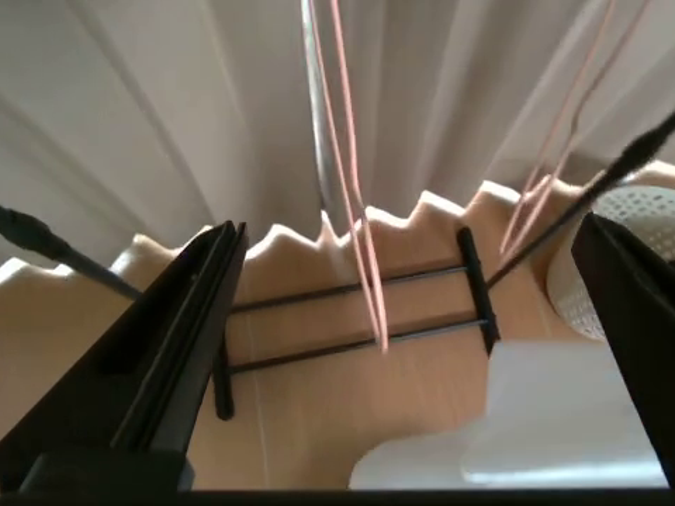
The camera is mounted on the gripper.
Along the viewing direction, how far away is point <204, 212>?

roughly 114.2 centimetres

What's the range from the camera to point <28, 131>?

roughly 79.3 centimetres

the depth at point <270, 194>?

roughly 116.4 centimetres

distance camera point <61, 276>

roughly 137.0 centimetres

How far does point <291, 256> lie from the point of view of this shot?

roughly 137.3 centimetres

